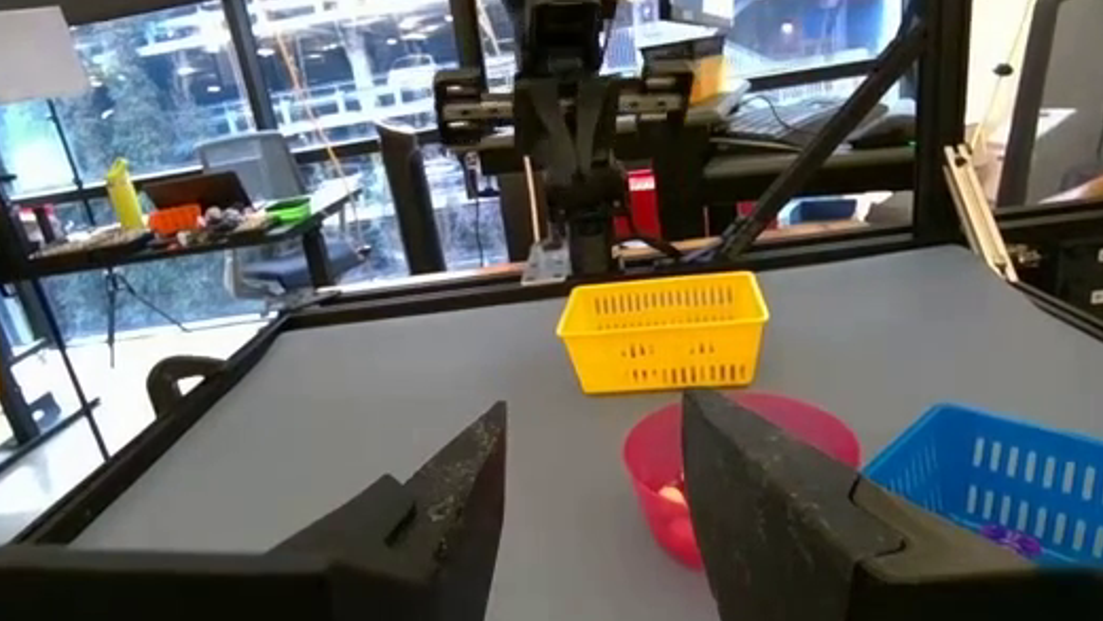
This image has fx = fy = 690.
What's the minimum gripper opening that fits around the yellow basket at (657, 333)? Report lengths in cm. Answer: 14.4 cm wide.
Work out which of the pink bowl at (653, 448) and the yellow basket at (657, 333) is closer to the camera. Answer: Closer: the pink bowl
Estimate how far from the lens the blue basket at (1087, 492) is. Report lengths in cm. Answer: About 29.7 cm from the camera.
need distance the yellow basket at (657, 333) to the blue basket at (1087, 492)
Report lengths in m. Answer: Estimated: 0.262 m.
